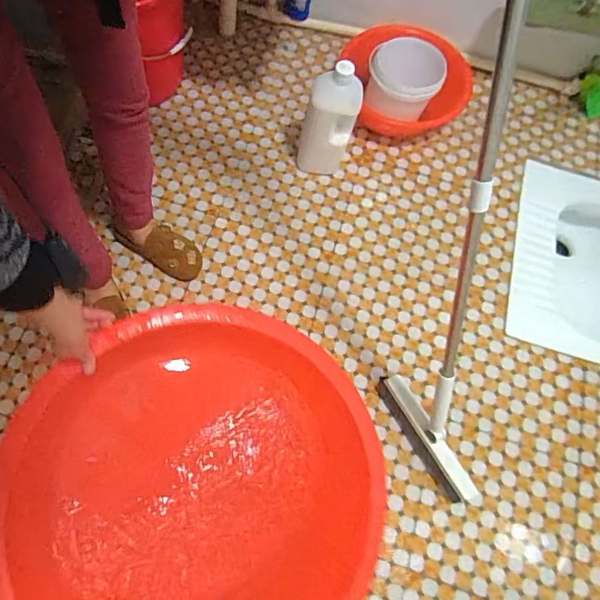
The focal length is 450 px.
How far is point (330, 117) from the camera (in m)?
0.999
